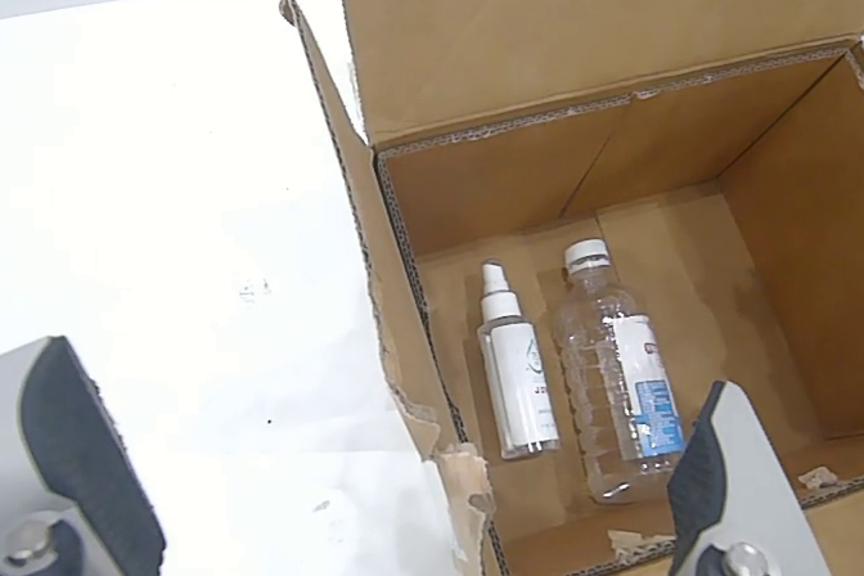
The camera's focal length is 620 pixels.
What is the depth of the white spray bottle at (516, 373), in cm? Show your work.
Physical size: about 13.8 cm
Opposite edges: (494, 262), (532, 454)
Size in the image = sqrt((532 - 494)^2 + (454 - 262)^2) = 196 px
Distance from the camera = focal length * physical size / size in the image = 620 * 13.8 / 196 = 43.7 cm
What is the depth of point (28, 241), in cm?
46.3
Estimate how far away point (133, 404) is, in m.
0.441
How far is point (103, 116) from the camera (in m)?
0.488
